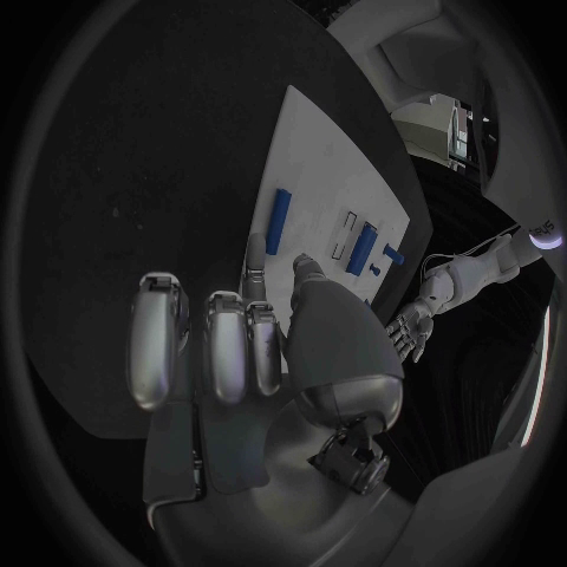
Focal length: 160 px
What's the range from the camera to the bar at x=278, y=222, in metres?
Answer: Its depth is about 0.138 metres.
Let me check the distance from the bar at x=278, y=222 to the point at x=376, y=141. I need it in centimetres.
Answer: It's about 18.2 centimetres.
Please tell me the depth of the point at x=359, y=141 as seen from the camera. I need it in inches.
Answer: 6.0 inches.
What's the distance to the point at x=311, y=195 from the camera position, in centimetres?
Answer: It's roughly 15.8 centimetres from the lens.
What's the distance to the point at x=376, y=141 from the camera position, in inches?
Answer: Depth: 6.5 inches.
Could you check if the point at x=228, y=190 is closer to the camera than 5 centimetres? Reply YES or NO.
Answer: NO
